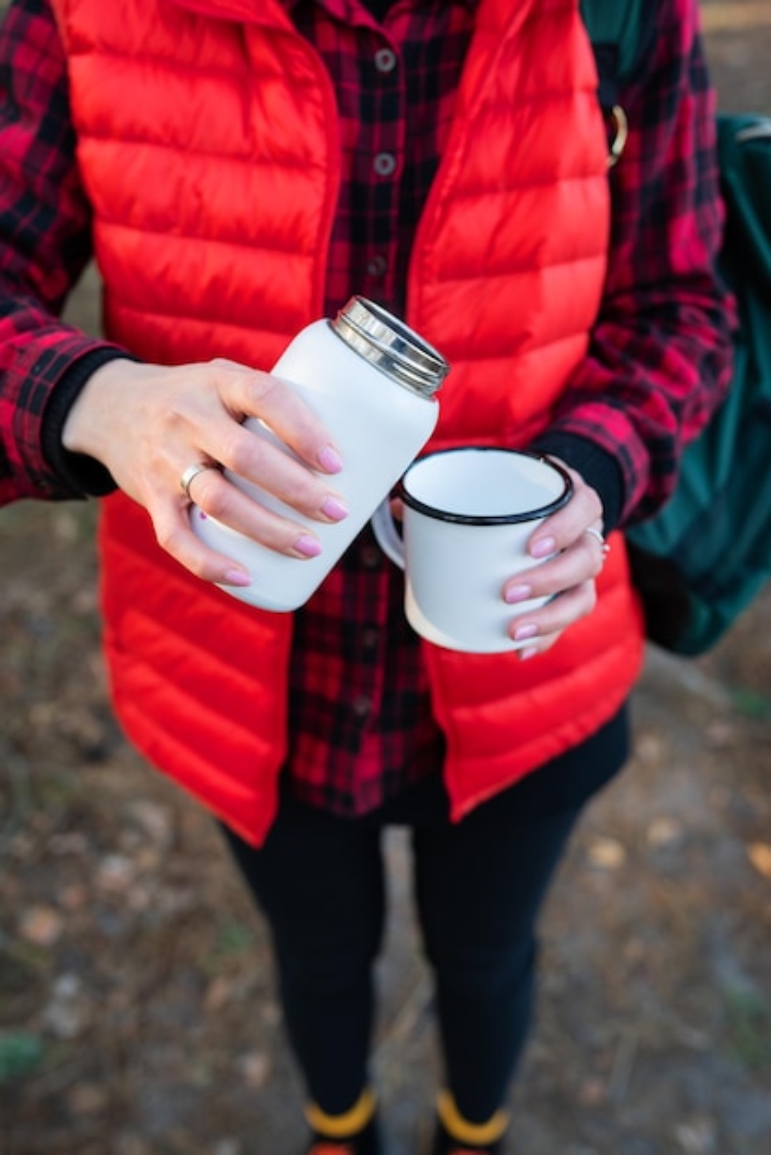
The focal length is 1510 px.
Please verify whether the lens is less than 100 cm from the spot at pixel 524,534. Yes.
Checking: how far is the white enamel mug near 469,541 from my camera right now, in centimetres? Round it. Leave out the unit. 76
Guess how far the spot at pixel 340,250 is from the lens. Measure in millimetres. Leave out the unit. 841
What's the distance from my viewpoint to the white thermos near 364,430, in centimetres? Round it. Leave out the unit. 69
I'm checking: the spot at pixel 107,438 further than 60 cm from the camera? Yes.
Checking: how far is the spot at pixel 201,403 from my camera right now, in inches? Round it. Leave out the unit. 28
